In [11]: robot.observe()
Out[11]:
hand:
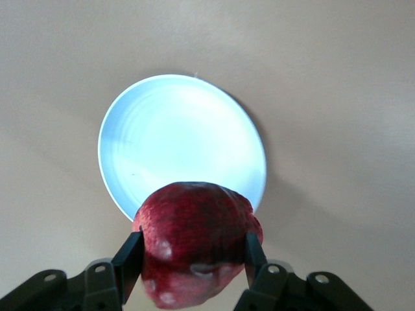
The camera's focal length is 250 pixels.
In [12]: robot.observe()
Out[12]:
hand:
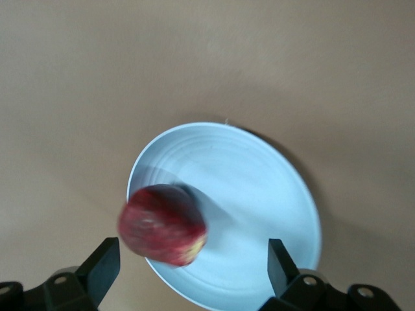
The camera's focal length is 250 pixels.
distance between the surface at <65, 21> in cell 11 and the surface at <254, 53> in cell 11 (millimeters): 221
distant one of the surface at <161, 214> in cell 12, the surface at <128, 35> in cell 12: surface at <128, 35> in cell 12
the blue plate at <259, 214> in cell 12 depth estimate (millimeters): 238
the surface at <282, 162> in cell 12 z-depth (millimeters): 207
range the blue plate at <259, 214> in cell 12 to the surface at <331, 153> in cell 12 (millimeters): 84
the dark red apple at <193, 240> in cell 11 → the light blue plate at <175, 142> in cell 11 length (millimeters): 168
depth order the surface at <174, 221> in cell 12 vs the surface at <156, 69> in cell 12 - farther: surface at <156, 69> in cell 12
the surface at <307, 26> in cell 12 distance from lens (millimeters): 194
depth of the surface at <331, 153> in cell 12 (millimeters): 207
